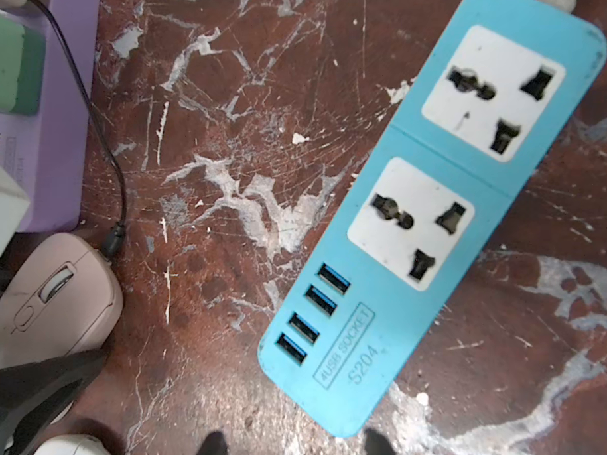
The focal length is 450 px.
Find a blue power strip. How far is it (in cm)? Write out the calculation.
Position in the image: (428, 209)
Edge pixels: (293, 399), (550, 6)
Size in pixels = √((550 - 293)² + (399 - 6)²) = 470 px
Real size ≈ 15.9 cm
Depth = focal length · real size / size in pixels = 450 · 15.9 / 470 = 15.2 cm
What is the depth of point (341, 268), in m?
0.170
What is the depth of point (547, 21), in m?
0.147
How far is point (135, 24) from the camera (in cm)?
25.2
